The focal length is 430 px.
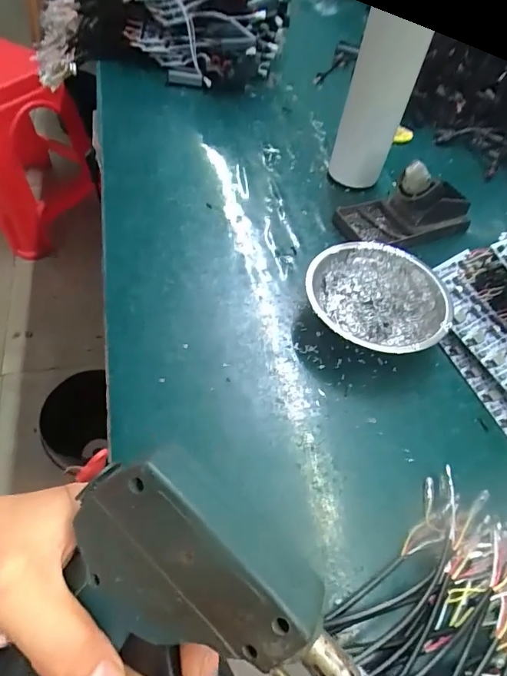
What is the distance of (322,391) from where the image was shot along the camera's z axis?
1.192 ft

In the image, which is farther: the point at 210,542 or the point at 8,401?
the point at 8,401

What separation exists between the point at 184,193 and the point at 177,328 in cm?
19.5

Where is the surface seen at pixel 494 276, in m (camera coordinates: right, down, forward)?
(0.221, -0.057, 0.395)

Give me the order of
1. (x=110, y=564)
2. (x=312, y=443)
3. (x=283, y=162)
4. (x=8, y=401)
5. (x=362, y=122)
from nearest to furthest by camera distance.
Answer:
(x=110, y=564) → (x=312, y=443) → (x=362, y=122) → (x=283, y=162) → (x=8, y=401)

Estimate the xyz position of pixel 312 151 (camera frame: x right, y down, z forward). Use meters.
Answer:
(0.076, -0.241, 0.557)

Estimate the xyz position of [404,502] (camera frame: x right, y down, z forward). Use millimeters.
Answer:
(110, 120, 315)

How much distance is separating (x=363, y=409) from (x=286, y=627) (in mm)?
239

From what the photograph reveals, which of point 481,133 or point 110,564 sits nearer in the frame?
point 110,564

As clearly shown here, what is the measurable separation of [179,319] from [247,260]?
10.1 cm

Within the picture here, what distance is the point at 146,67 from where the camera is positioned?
2.009 feet

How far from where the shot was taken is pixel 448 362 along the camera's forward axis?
1.271ft

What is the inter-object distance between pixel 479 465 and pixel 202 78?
0.577 metres

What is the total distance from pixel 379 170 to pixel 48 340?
1.004 m

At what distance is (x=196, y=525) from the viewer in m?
0.141

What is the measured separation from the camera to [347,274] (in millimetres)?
422

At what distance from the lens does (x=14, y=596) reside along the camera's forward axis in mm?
144

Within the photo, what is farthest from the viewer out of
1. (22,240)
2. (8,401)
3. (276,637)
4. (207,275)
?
(22,240)

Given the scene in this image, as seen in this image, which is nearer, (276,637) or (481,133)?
(276,637)

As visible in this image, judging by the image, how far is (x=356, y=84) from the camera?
44.6 cm

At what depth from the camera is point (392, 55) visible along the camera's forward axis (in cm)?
41.9

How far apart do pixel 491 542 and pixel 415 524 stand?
48mm

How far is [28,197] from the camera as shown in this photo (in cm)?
121.9
